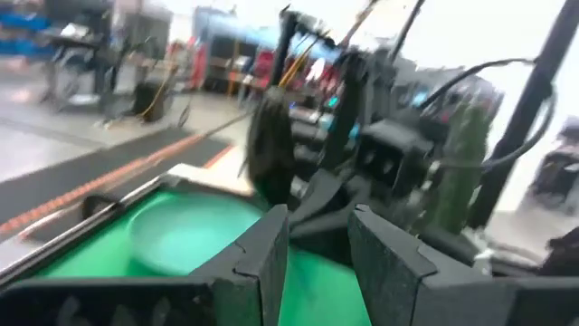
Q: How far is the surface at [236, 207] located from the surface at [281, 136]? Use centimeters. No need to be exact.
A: about 39 centimeters
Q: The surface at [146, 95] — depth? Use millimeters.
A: about 3655 millimeters
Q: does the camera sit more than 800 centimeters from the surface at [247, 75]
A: nope
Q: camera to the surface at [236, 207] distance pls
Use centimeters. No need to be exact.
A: about 62 centimeters
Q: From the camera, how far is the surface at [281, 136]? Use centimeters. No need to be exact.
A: about 27 centimeters
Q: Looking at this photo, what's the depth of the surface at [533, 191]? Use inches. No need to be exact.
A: about 152 inches
